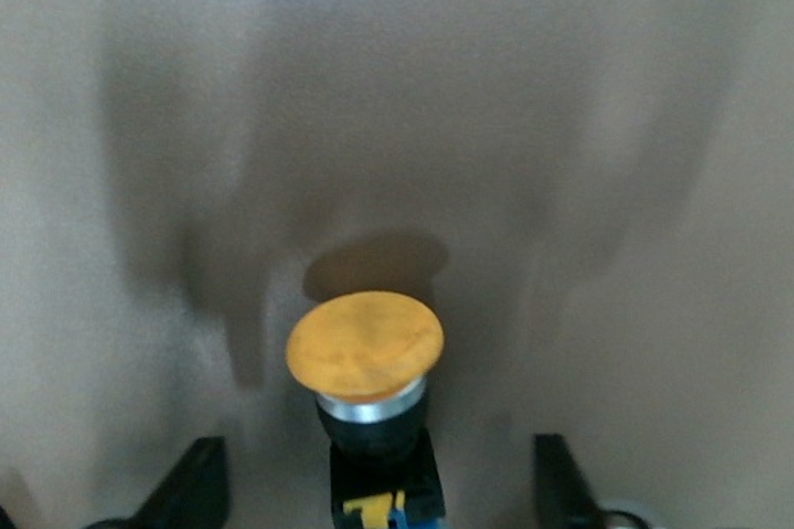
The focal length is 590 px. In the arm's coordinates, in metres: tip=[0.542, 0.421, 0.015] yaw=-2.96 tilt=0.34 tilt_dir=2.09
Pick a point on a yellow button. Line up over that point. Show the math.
Yellow button: pixel (366, 354)
Going straight down, the gripper lands at: (380, 451)
Gap right in the picture ~ -0.003 m
Gap up in the picture ~ 0.038 m
Picture right, in the arm's axes = (cos(yaw), sin(yaw)) = (cos(-2.96), sin(-2.96)) = (-0.984, -0.181)
Picture up, in the arm's axes = (-sin(yaw), cos(yaw)) = (0.181, -0.984)
Move = gap right * picture right + gap up * picture up = -0.003 * (-0.984, -0.181) + 0.038 * (0.181, -0.984) = (0.010, -0.037) m
Target = tip + move = (0.542, 0.421) + (0.010, -0.037) = (0.552, 0.384) m
Distance to move = sqrt(0.010**2 + (-0.037)**2) = 0.038 m
Lined up before the move (within 0.02 m)? 0.038 >= 0.02, so no
